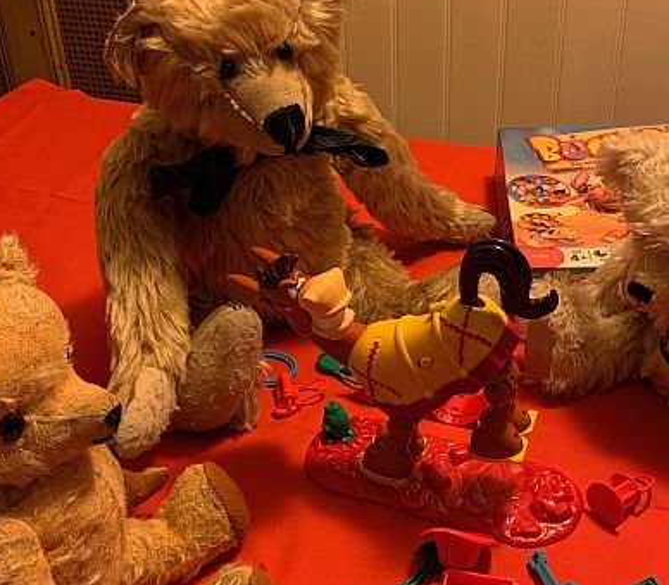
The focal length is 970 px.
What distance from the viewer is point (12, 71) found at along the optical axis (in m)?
1.98

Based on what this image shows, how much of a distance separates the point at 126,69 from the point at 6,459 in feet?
1.35

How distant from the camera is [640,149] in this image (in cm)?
85

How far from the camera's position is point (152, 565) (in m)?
0.77

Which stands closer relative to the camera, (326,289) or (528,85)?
(326,289)

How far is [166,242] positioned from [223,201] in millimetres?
70

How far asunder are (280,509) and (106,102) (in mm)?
926

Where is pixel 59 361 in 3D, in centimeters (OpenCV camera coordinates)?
(-18, 5, 65)

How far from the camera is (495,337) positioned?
719mm

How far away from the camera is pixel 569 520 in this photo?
2.71 ft

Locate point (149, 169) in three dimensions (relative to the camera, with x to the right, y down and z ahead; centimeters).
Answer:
(-18, -12, 97)

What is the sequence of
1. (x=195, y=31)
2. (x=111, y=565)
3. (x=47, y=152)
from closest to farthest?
(x=111, y=565), (x=195, y=31), (x=47, y=152)

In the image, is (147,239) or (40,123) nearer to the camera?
(147,239)

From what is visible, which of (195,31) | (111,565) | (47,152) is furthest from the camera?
(47,152)

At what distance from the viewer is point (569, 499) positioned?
835 mm

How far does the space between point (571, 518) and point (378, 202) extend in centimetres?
47

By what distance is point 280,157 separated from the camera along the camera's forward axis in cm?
98

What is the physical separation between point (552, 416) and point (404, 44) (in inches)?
33.1

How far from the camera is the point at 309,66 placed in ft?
3.04

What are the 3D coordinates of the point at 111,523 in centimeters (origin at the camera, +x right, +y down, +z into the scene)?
(-17, 17, 72)

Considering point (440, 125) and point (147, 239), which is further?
point (440, 125)

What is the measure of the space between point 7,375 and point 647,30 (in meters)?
1.21

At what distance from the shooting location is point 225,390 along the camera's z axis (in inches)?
34.9
